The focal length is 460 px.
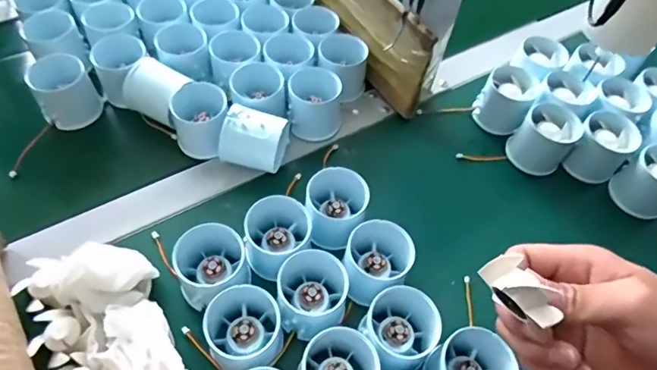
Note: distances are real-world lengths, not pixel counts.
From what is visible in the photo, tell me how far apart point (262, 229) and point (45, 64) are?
10.36 inches

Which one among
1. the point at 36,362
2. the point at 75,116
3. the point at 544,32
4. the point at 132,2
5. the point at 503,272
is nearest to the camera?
the point at 503,272

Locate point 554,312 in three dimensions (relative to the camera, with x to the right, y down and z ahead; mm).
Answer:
(117, 66, 240)

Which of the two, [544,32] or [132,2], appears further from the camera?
[544,32]

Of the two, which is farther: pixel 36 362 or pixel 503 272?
pixel 36 362

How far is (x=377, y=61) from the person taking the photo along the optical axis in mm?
492

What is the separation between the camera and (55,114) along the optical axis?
0.459 m

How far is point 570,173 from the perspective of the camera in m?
0.477

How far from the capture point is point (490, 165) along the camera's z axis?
1.579ft

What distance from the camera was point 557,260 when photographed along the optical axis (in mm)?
285

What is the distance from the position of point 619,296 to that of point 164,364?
27.6 centimetres

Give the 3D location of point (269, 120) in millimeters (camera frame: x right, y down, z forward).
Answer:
(-53, -58, 421)

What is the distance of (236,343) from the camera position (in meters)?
0.336

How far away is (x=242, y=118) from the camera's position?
41.8 cm

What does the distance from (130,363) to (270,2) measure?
40.4cm

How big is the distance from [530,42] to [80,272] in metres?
0.506

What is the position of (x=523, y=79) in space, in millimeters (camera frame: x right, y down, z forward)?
(205, -111, 490)

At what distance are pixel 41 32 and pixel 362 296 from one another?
0.416m

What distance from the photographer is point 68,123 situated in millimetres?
469

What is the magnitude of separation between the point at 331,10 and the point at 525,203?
29.9cm

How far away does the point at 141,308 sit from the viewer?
1.084 feet

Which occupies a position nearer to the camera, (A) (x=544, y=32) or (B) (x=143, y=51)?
(B) (x=143, y=51)

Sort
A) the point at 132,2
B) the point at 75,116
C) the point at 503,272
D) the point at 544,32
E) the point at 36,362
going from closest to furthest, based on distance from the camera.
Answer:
the point at 503,272 → the point at 36,362 → the point at 75,116 → the point at 132,2 → the point at 544,32
